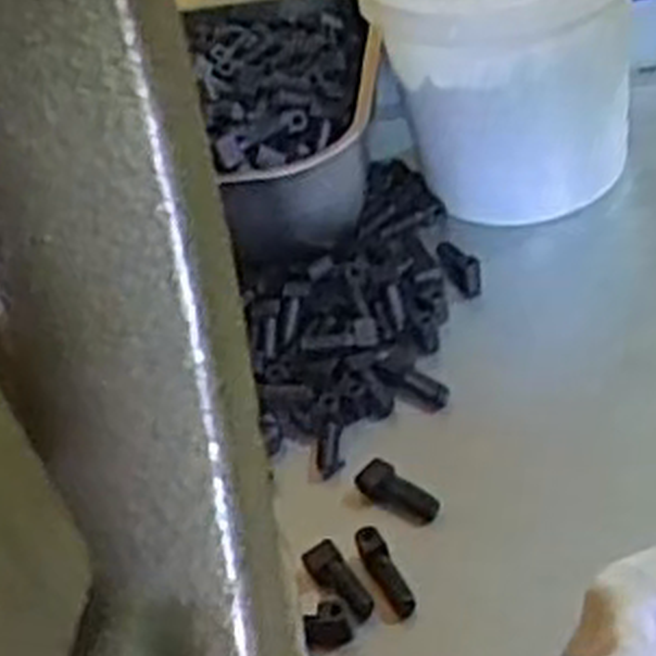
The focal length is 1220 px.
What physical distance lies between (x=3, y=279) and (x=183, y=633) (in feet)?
0.162

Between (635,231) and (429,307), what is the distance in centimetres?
10.5

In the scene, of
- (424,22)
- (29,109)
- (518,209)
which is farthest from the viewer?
(518,209)

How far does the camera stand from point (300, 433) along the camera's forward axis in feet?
1.653

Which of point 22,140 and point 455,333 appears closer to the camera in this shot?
point 22,140

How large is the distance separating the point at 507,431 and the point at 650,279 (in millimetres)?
107

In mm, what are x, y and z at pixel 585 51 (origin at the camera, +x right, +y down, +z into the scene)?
(110, -118, 529)

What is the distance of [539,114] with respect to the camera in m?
0.545

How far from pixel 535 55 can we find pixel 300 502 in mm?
210

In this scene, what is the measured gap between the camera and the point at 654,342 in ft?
1.666

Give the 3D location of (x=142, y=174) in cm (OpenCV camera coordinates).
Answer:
(-2.2, -1.8, 14.4)

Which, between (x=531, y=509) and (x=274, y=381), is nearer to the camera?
(x=531, y=509)

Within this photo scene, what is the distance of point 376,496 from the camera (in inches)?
18.51

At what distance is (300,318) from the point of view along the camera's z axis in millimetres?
543

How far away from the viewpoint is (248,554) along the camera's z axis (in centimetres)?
15.1

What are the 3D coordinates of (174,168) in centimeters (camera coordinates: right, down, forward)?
(-1.8, -1.9, 14.5)

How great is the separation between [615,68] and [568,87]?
25 millimetres

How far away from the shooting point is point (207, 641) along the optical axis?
0.151 m

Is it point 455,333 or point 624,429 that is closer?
point 624,429

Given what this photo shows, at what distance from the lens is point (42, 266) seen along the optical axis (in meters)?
0.150

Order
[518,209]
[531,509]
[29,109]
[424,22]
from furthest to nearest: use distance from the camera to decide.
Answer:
[518,209] > [424,22] > [531,509] > [29,109]

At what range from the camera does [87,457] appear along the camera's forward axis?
0.503 feet

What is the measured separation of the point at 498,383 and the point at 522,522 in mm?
75
